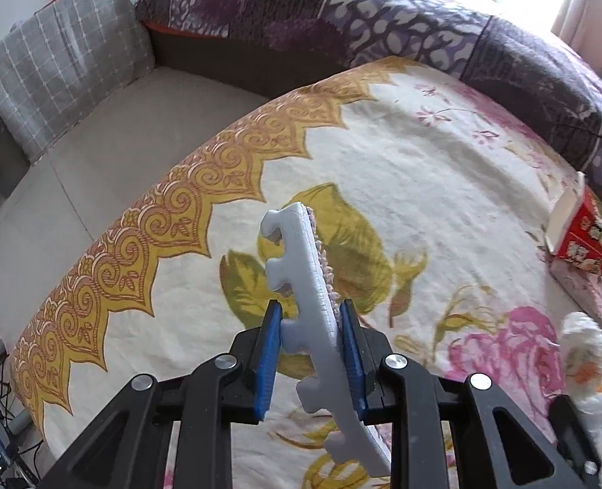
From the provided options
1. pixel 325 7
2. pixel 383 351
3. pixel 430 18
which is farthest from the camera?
pixel 325 7

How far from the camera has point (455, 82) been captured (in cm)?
32.9

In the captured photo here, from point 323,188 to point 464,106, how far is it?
9.50 inches

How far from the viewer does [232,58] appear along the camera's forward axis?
63.4cm

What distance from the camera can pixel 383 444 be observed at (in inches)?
3.63

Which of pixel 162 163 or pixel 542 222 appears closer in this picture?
pixel 542 222

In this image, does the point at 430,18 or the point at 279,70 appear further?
the point at 279,70

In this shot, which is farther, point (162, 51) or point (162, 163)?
point (162, 51)

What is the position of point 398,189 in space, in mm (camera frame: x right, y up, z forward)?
(82, 47, 224)

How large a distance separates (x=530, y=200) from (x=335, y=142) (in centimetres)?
21.2

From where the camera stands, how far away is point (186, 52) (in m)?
0.732

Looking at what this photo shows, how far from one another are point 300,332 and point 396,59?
1.460 feet

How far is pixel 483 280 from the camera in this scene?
185mm

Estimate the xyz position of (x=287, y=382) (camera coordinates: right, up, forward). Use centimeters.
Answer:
(-0.9, -8.4, 15.6)

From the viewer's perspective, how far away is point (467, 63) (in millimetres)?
317

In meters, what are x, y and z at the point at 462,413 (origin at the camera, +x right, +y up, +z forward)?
(0.046, -0.049, 0.060)

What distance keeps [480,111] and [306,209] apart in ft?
1.072

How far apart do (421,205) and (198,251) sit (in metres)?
0.181

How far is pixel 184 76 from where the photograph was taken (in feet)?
2.695

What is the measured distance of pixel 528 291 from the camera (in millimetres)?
178

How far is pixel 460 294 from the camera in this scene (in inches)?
7.13

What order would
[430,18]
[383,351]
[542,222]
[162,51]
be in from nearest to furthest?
[383,351], [542,222], [430,18], [162,51]

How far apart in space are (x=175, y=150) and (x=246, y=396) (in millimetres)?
698
